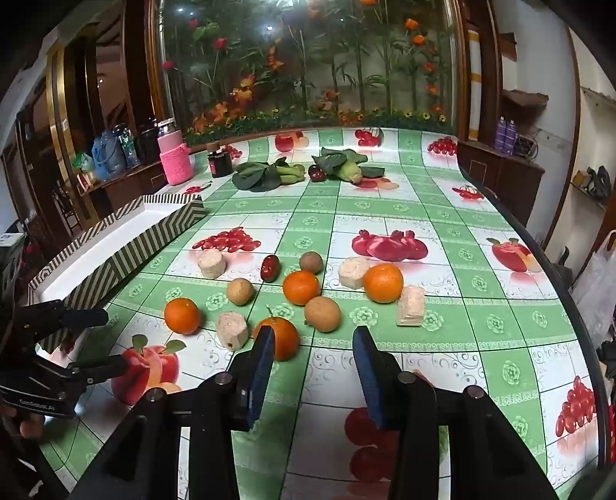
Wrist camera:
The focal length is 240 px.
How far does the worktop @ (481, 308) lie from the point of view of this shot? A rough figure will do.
18 centimetres
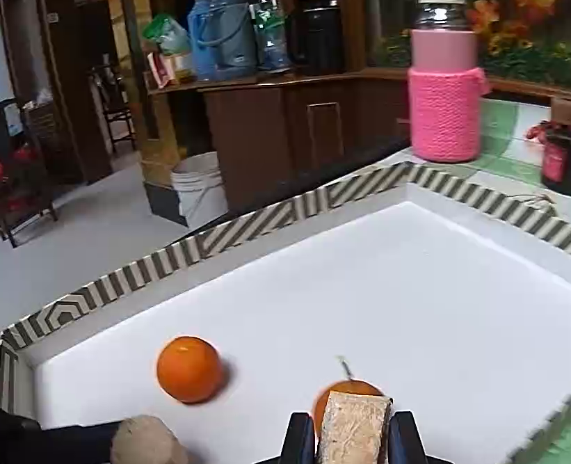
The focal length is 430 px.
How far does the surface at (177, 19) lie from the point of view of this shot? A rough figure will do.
178 centimetres
